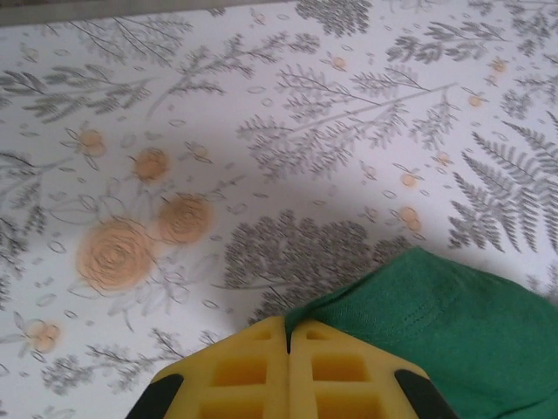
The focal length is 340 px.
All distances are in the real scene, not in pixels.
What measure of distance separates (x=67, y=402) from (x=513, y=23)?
1.323 ft

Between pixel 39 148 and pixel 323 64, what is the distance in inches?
7.39

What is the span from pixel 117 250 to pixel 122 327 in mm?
42

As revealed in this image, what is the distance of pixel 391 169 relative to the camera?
0.745 ft

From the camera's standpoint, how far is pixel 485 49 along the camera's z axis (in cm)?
26.6

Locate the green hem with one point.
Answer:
[435, 324]

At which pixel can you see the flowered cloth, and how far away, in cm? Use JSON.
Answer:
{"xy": [261, 131], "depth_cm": 21.9}

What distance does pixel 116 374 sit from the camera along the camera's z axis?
17.4 centimetres

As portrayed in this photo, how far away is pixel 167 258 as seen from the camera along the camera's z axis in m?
0.191

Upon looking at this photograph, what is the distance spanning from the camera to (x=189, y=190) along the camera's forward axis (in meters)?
0.202

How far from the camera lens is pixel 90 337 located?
17.6 centimetres

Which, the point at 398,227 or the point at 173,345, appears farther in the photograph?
the point at 398,227

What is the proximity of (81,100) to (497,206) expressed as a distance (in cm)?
28.0

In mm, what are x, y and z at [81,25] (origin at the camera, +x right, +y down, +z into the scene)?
(-129, -119, 217)

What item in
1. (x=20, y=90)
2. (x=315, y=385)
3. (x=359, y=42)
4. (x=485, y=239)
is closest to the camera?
(x=315, y=385)

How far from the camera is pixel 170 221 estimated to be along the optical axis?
0.196 meters

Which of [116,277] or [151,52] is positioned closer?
[116,277]

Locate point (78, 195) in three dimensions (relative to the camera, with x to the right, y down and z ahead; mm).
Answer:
(-115, -8, 192)

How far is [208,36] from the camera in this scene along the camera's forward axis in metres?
0.229
